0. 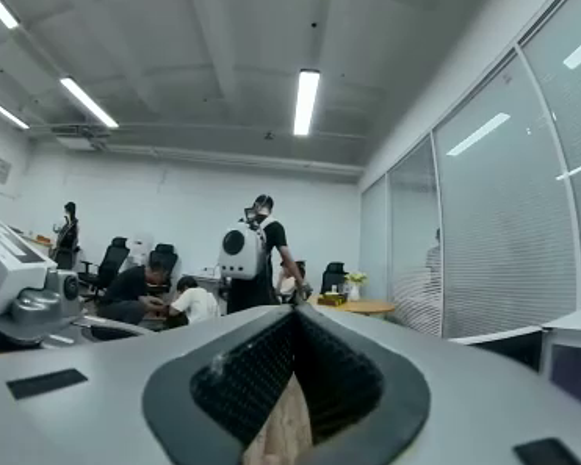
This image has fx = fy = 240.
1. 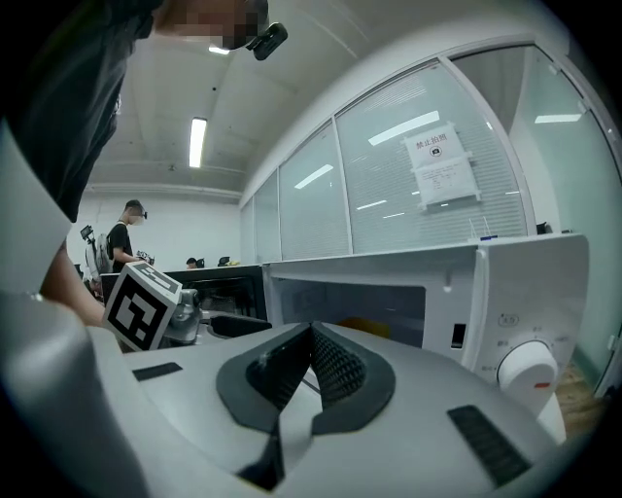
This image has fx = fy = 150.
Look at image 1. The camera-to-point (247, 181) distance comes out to 3.1 m.
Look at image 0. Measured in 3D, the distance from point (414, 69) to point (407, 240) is 1.9 m.
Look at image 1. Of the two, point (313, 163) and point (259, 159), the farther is point (259, 159).
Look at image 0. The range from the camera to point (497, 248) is 1.1 m.
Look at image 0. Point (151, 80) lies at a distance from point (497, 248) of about 4.8 m.
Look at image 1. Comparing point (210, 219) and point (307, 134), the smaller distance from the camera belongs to point (307, 134).
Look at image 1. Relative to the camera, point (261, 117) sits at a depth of 2.0 m.
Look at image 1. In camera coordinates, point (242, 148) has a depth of 2.7 m.
